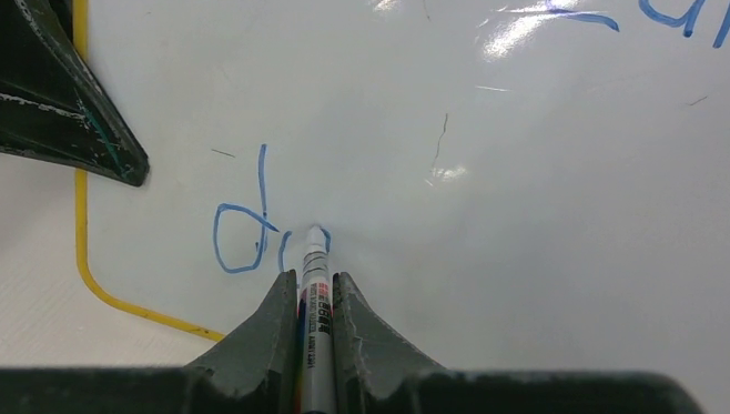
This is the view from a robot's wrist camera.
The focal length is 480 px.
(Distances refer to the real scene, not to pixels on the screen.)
I'd like to know the distance between the point at (386,172) and the point at (354,158).
=> 1.5 cm
Tell me how far it is between the point at (172,173) and the point at (129,139).
=> 2.4 cm
Camera-to-point at (129,139) range?
(A) 20.6 cm (B) 11.8 cm
=> A
Tell me which of the point at (428,147) and the point at (103,290) sits nearer to the lens.
(A) the point at (428,147) (B) the point at (103,290)
=> A
